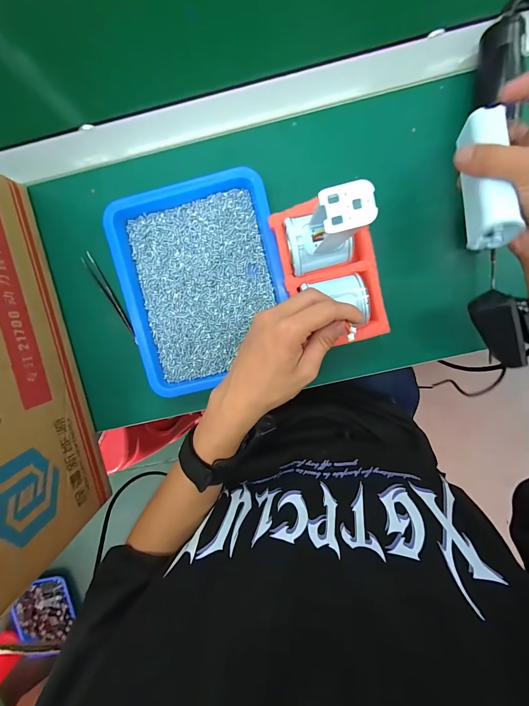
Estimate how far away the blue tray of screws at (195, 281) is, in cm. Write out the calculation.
Opposite edges: (162, 188), (215, 385)
Real size ≈ 22.7 cm
Size in pixels = √((215 − 162)² + (385 − 188)²) = 204 px
Focal length ≈ 310 px
Distance from the camera = focal length × real size / size in pixels = 310 × 22.7 / 204 = 34.5 cm
